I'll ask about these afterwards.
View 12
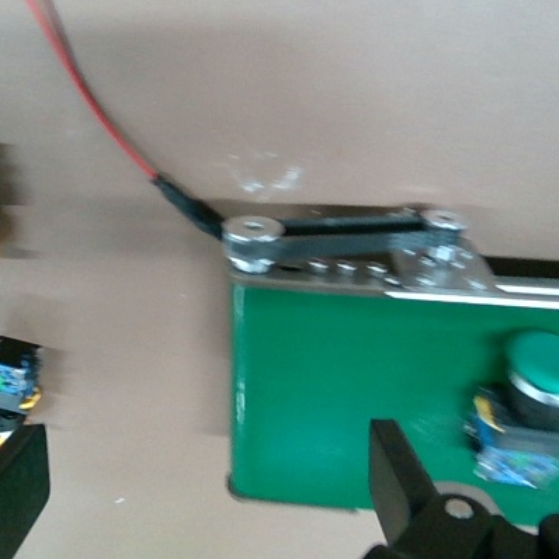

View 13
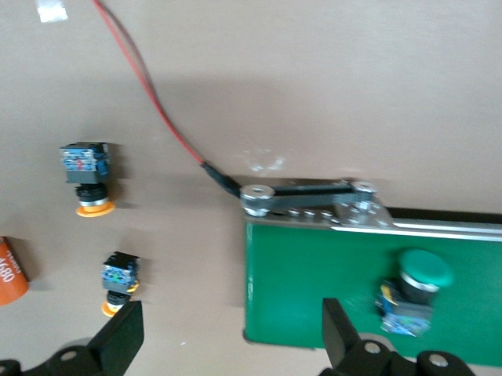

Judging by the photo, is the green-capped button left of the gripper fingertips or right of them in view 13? right
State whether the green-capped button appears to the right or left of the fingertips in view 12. right
